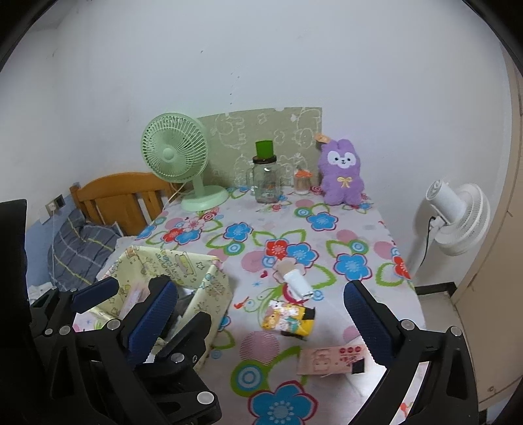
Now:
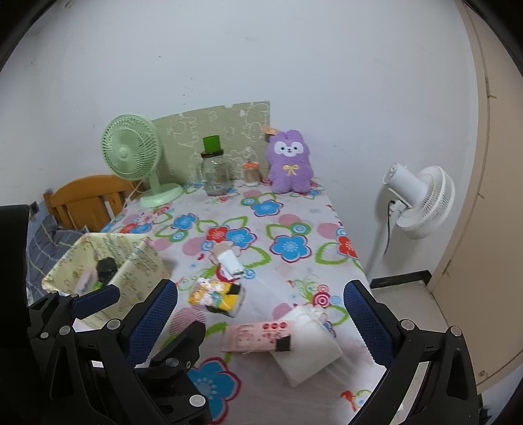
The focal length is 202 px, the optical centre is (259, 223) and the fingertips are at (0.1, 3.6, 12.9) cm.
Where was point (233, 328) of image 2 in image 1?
[308, 351]
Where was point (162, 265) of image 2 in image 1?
[228, 286]
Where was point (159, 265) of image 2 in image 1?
[225, 287]
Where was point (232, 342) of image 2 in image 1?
[308, 365]
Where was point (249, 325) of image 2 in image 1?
[325, 349]
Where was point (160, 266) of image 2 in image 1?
[226, 288]
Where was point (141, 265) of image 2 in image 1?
[212, 291]
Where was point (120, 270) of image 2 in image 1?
[192, 300]
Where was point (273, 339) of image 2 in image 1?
[349, 363]
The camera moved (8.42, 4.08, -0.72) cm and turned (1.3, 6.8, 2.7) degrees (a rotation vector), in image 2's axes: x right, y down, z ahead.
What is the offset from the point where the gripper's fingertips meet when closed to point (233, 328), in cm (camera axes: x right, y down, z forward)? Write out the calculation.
In image 1: (308, 351)
Lens distortion: too large to triangulate
Depth by eye: about 24.2 cm
Right of the camera: about -3.6 cm
Down from the camera: about 13.9 cm
From the fingertips = (right, down, depth) - fingertips = (-3.6, 13.9, 24.2) - (0.1, 3.6, 12.9) = (-3.7, 10.3, 11.3) cm
Between the fingers? no
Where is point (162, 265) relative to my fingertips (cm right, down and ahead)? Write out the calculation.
In image 1: (228, 286)
Lens distortion: too large to triangulate
Depth by eye: about 31.2 cm
Right of the camera: about -16.8 cm
Down from the camera: about 7.1 cm
From the fingertips = (right, down, depth) - fingertips = (-16.8, 7.1, 31.2) - (0.1, 3.6, 12.9) = (-16.9, 3.5, 18.3) cm
Between the fingers? no
